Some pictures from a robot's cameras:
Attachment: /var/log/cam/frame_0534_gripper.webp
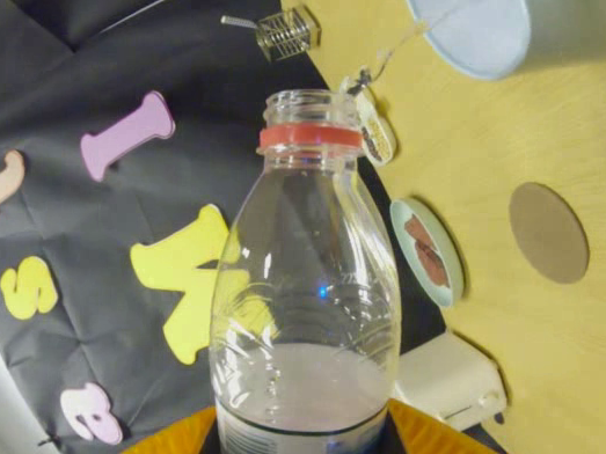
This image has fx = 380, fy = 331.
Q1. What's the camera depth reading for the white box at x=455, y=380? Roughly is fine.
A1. around 488 mm

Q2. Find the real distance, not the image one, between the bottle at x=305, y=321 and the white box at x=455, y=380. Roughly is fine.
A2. around 508 mm

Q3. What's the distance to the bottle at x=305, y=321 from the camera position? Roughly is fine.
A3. around 96 mm

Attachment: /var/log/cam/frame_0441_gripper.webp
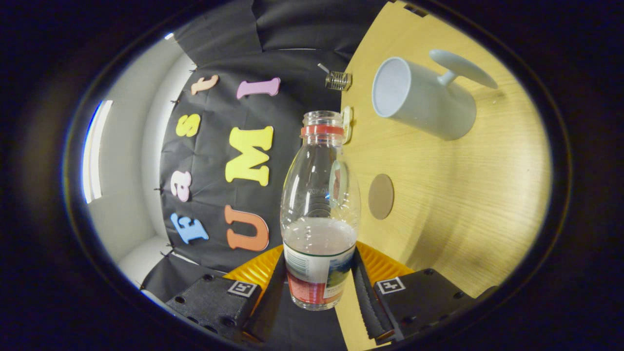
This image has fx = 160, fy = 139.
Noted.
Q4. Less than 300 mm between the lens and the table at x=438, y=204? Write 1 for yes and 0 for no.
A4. 1

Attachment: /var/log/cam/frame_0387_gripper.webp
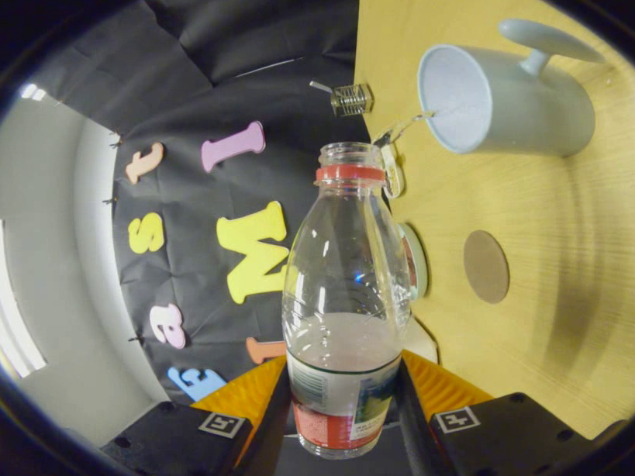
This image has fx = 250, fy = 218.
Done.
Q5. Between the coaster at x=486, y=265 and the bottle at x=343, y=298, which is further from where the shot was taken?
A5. the coaster

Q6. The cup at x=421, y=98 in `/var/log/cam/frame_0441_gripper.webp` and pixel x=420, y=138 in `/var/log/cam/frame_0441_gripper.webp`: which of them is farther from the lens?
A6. pixel x=420, y=138 in `/var/log/cam/frame_0441_gripper.webp`

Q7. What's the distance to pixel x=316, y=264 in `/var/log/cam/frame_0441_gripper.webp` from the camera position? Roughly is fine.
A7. around 98 mm

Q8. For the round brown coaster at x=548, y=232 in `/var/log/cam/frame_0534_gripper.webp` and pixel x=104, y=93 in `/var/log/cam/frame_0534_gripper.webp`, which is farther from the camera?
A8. pixel x=104, y=93 in `/var/log/cam/frame_0534_gripper.webp`

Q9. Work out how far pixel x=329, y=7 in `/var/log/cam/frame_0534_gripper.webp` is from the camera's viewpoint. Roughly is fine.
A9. around 558 mm

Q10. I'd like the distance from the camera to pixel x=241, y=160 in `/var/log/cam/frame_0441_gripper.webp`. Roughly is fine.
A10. around 840 mm

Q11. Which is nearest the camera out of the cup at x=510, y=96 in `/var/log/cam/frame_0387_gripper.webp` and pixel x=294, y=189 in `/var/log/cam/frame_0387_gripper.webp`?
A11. the cup at x=510, y=96 in `/var/log/cam/frame_0387_gripper.webp`

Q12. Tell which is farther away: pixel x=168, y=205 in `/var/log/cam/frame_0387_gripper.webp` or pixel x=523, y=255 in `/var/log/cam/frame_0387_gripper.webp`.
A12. pixel x=168, y=205 in `/var/log/cam/frame_0387_gripper.webp`

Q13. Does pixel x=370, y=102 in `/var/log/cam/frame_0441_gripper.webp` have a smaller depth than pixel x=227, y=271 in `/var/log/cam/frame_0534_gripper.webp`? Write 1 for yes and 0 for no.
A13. 0

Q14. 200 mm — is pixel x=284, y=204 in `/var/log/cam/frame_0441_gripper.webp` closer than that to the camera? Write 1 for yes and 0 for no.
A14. 1

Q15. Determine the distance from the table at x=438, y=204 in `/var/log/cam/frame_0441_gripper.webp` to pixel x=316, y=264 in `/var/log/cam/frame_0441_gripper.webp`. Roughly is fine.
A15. around 208 mm

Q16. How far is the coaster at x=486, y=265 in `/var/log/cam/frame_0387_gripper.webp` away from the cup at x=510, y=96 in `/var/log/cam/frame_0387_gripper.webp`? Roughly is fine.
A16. around 317 mm

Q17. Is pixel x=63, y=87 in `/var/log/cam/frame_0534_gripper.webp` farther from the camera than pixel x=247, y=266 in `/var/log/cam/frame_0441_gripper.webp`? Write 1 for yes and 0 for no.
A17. 1

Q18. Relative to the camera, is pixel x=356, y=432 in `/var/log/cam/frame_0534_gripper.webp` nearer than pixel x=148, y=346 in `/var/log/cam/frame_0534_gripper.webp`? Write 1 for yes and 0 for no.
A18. 1

